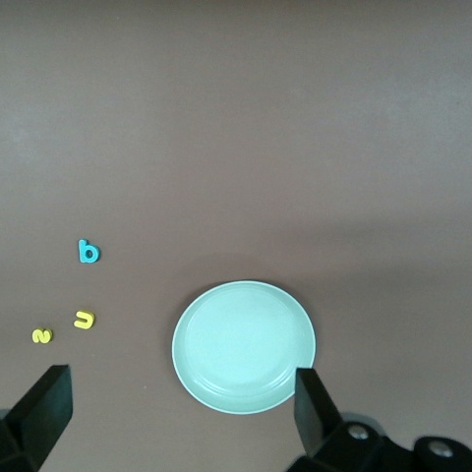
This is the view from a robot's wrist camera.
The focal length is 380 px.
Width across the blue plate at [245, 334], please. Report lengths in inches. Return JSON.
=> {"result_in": 8.0}
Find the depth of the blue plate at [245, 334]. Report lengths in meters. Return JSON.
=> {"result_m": 0.544}
